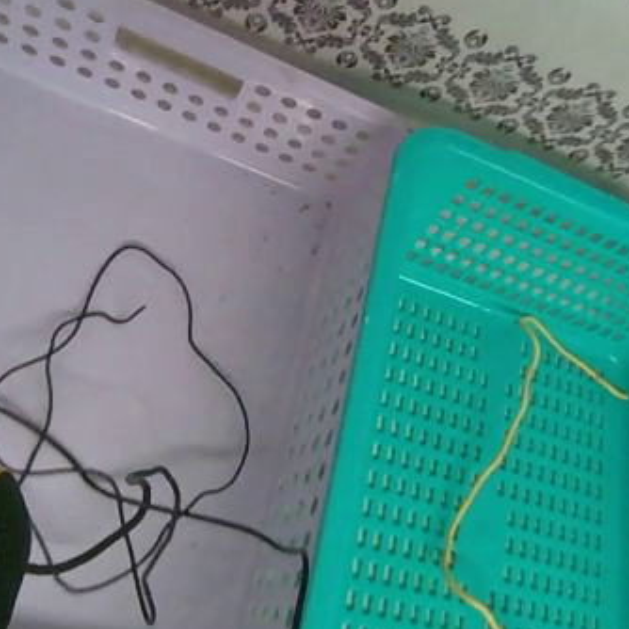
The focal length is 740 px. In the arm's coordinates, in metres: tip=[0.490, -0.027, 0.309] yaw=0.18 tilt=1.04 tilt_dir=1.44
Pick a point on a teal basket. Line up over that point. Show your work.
Teal basket: pixel (611, 539)
Spot straight below the gripper: (82, 604)
Offset right in the image ≈ 0.296 m
Offset up in the image ≈ 0.046 m
Image right, in the arm's axes = (cos(yaw), sin(yaw)) = (cos(0.18), sin(0.18)) = (0.984, 0.179)
Image up, in the arm's axes = (-sin(yaw), cos(yaw)) = (-0.179, 0.984)
Move = offset right × image right + offset up × image up = 0.296 × (0.984, 0.179) + 0.046 × (-0.179, 0.984) = (0.283, 0.098) m
Goal = tip + move = (0.490, -0.027) + (0.283, 0.098) = (0.773, 0.071) m
Length of the move = √(0.283² + 0.098²) = 0.299 m
Lined up before moving (within 0.02 m)? 0.299 ≥ 0.02, so no
